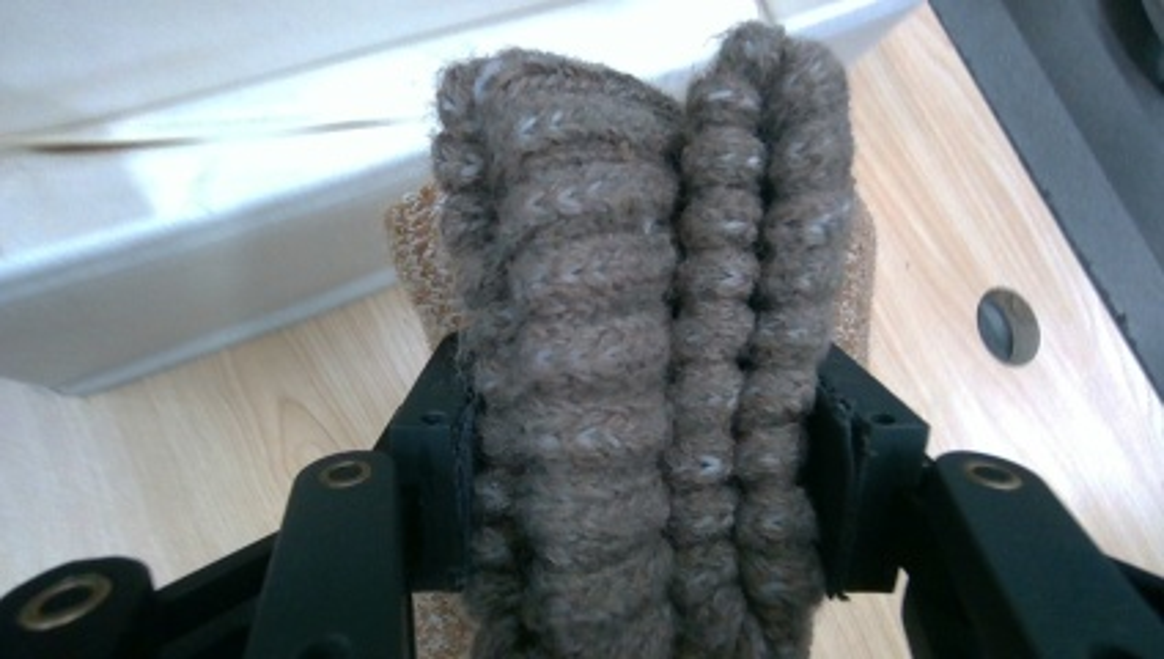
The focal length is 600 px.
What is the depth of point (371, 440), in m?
0.25
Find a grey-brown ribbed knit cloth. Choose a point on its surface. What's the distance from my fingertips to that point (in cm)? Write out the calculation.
Where the fingertips would meet: at (628, 363), depth: about 11.2 cm
Grey-brown ribbed knit cloth: at (643, 226), depth: about 7.4 cm
Forward = object depth - fingertip depth = 7.4 - 11.2 = -3.8 cm
Right of the fingertips: about -0.1 cm
Down from the fingertips: about -1.9 cm
Distance = sqrt(forward^2 + right^2 + down^2) = sqrt((-3.8)^2 + (-0.1)^2 + (-1.9)^2) = 4.2 cm
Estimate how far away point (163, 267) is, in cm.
16.9
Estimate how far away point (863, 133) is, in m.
0.36
